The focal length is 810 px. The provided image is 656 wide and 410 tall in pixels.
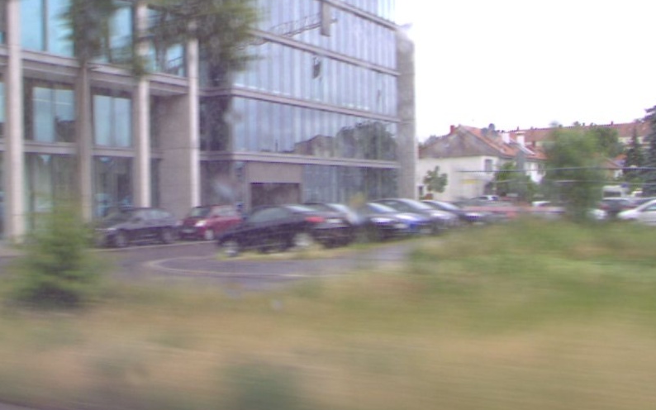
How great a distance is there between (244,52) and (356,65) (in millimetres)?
48114

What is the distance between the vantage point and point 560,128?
109 feet

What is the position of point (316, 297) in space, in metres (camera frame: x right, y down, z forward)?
(-0.19, 1.20, 11.03)

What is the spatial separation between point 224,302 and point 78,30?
4.74m

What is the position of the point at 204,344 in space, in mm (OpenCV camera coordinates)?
(-1164, 1256, 7525)

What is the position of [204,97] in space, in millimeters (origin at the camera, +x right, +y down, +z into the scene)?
(-6964, -5775, 45136)

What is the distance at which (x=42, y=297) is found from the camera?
33.3 feet

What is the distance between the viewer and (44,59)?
105 ft

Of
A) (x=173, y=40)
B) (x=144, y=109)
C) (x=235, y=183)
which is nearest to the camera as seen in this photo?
(x=173, y=40)

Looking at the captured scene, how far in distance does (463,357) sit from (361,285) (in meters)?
5.06

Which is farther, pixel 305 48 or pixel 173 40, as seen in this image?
pixel 305 48

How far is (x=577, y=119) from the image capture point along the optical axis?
3345 centimetres

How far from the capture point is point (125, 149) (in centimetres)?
3888

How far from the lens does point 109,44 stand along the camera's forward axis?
11844mm

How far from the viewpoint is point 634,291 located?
35.9 feet

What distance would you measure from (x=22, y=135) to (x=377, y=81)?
1384 inches

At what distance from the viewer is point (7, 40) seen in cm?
3041

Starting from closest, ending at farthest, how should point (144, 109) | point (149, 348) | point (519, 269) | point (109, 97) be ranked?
point (149, 348), point (519, 269), point (144, 109), point (109, 97)

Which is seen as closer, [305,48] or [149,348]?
[149,348]

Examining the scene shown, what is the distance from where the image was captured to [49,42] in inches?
1276

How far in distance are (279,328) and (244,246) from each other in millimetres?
14689

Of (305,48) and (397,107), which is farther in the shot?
(397,107)

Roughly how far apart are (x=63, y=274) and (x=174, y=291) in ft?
5.30
